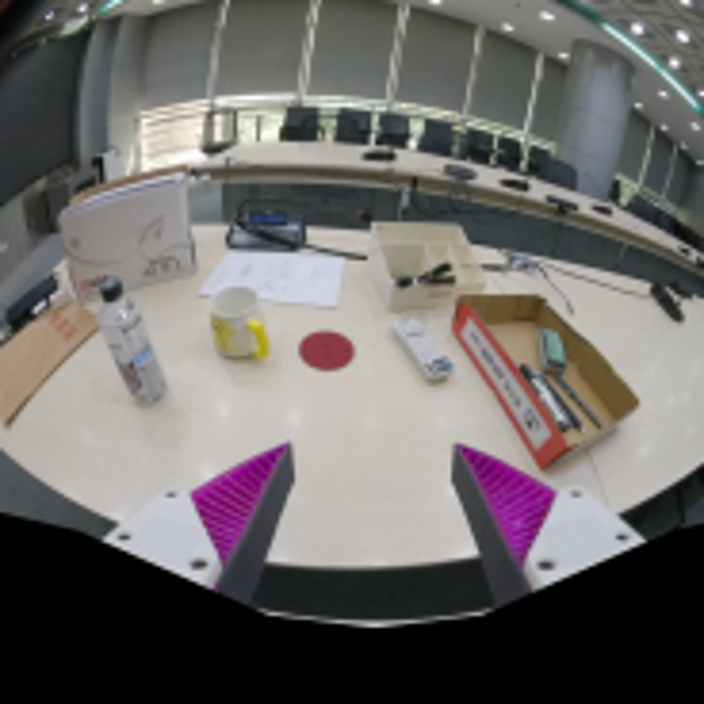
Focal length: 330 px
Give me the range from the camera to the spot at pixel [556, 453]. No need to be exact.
37 centimetres
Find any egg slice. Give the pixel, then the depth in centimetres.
not visible
